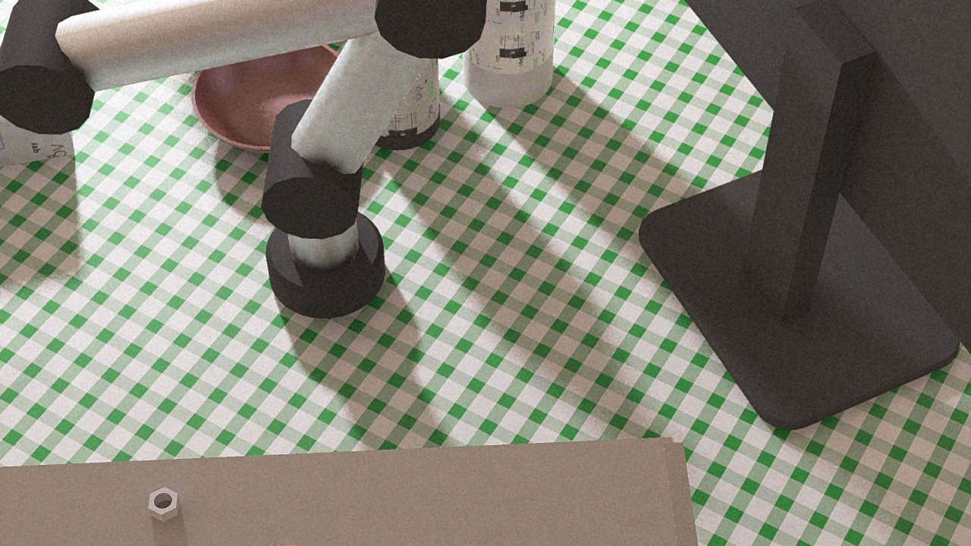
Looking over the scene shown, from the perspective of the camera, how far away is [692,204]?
1312mm

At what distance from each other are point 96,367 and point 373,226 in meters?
0.230

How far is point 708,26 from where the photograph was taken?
124.0 centimetres

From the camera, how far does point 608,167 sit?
1349 millimetres

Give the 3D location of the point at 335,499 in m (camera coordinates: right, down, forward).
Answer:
(-0.070, 0.106, 0.781)

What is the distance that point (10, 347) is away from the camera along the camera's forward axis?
1240 mm

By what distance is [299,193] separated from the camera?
1150 mm

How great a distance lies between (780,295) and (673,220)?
119mm

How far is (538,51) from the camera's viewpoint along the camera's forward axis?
1.350 m

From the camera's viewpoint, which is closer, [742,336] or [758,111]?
[742,336]

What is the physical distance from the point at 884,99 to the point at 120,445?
57.8 centimetres

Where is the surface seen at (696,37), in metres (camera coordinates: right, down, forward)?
(0.182, -0.203, 1.441)

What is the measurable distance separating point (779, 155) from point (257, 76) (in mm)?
475

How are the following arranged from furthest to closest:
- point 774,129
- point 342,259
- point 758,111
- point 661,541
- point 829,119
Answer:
point 758,111 > point 342,259 > point 774,129 > point 829,119 > point 661,541

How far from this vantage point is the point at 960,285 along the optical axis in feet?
3.422

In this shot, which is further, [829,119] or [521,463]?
[829,119]

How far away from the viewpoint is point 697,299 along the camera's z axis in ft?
4.117
